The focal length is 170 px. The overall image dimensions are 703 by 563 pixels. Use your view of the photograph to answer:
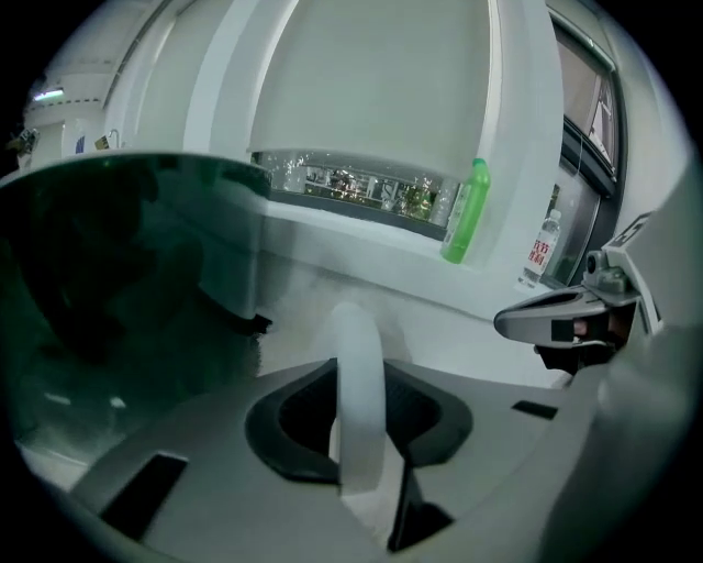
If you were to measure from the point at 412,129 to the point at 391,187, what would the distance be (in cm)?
19.0

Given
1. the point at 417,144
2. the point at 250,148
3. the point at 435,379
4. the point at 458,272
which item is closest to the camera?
the point at 435,379

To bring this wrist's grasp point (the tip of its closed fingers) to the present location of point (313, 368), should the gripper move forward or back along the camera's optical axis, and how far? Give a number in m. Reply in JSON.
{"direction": "back", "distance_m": 0.029}

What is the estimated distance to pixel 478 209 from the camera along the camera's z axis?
258 millimetres

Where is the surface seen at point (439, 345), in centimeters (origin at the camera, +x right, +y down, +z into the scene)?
(23.9, 18.1, 40.2)

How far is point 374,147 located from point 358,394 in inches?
20.78

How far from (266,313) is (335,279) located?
299 millimetres

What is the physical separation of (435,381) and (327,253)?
12.81 inches

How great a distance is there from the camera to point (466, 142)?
317 mm

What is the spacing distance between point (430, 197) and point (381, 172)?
0.171m

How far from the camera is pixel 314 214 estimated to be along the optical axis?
0.468 metres

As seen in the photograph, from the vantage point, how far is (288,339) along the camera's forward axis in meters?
0.537

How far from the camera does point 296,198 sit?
1.950 feet

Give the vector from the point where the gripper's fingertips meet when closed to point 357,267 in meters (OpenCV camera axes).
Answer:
(0.004, -0.078, 0.246)

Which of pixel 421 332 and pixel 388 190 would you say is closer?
pixel 421 332

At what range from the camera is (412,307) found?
0.379 metres

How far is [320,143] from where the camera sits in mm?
410

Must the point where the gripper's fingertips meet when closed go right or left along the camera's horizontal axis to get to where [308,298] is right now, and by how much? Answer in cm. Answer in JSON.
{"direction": "left", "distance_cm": 13.0}

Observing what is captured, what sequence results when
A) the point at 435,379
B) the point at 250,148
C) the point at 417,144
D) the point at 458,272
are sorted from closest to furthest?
the point at 435,379 < the point at 458,272 < the point at 417,144 < the point at 250,148

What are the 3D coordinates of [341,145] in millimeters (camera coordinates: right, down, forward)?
(-31, -386, 402)

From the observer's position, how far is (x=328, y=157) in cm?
45.2

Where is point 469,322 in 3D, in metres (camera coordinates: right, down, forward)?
(0.292, 0.108, 0.355)

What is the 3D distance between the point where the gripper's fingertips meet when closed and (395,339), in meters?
0.356

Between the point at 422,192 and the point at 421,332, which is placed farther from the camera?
the point at 422,192

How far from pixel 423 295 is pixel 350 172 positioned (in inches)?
17.84

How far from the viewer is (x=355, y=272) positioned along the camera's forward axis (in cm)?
36.1

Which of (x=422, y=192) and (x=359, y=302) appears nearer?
(x=359, y=302)
